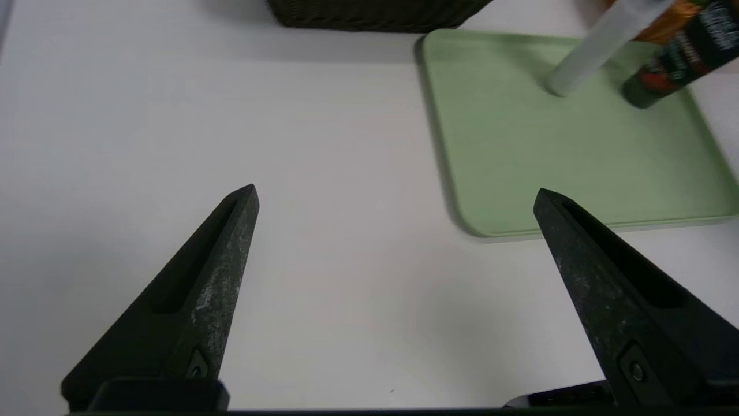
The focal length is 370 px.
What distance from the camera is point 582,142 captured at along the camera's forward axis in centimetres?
44.4

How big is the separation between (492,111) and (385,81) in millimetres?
130

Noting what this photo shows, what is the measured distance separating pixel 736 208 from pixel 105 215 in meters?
0.69

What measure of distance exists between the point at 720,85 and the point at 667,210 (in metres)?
0.27

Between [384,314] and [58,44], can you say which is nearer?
[384,314]

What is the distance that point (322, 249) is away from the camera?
1.114 feet

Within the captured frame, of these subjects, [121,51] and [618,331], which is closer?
[618,331]

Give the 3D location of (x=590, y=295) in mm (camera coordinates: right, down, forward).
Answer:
(54, 21, 90)

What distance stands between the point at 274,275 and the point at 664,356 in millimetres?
291

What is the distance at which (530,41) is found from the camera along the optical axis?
0.49m

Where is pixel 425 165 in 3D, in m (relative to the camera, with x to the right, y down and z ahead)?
(0.059, -0.047, 0.393)

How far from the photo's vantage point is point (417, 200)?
1.234 ft

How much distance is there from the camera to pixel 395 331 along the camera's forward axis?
12.78 inches

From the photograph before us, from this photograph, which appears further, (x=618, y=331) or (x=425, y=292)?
(x=425, y=292)

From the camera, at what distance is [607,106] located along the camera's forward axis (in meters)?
0.47

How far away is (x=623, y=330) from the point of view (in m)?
0.08

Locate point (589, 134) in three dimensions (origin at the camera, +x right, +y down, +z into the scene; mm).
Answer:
(269, -93, 451)

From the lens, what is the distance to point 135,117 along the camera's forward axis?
353mm

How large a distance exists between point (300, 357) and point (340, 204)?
14.0cm

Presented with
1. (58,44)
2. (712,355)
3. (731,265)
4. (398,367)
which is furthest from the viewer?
(731,265)

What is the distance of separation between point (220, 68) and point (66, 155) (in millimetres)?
164

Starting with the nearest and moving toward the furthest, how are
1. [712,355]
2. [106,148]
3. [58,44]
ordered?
[712,355] < [106,148] < [58,44]

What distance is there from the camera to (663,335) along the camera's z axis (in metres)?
0.07
